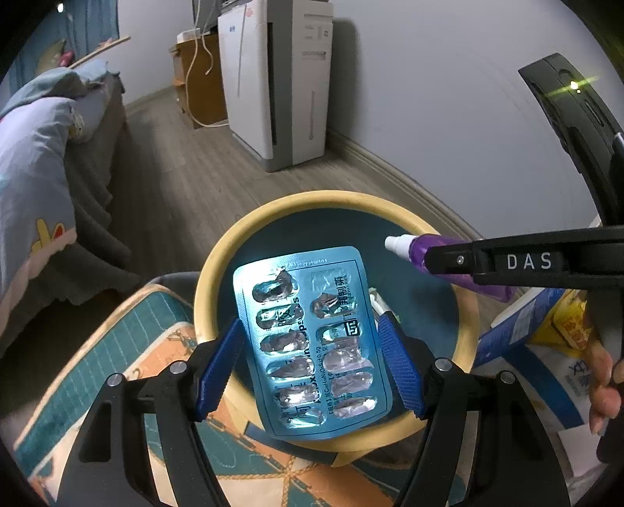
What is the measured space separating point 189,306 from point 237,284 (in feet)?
0.545

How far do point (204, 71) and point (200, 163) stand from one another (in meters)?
0.519

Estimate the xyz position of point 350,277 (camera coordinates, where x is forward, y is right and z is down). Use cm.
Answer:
(12.1, 1.9, 1.0)

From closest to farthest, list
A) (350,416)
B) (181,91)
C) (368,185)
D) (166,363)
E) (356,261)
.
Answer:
1. (350,416)
2. (356,261)
3. (166,363)
4. (368,185)
5. (181,91)

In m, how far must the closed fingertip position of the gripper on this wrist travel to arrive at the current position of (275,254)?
0.164

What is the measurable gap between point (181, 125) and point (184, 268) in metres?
1.063

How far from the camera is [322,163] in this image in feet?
2.602

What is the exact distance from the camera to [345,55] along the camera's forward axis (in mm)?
543

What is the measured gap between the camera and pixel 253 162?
79.1 centimetres

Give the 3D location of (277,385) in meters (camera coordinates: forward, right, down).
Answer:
(0.100, -0.016, 0.060)

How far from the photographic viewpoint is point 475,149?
0.419 metres

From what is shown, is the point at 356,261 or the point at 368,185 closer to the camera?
the point at 356,261

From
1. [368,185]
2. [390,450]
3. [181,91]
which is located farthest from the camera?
[181,91]

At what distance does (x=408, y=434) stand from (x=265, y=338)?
0.414 feet

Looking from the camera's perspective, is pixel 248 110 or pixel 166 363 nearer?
pixel 166 363

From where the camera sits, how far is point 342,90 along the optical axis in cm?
64.7

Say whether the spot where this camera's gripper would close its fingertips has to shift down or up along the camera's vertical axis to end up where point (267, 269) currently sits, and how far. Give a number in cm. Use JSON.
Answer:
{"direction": "up", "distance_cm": 2.9}

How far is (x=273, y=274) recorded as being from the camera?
11.8 centimetres

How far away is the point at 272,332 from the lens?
0.355 ft

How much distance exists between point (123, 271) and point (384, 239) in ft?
1.670

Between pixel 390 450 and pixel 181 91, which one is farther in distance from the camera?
pixel 181 91

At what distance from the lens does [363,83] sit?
56.7 centimetres

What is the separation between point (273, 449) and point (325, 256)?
15.4 cm

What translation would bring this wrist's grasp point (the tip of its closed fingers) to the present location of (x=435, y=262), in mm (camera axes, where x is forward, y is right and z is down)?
(11, 80, -32)

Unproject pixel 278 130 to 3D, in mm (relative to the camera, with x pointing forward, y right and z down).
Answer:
(645, -103, -381)

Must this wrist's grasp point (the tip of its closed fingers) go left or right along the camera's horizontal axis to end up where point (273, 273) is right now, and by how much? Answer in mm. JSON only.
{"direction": "left", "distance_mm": 19}

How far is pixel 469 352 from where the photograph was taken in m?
0.162
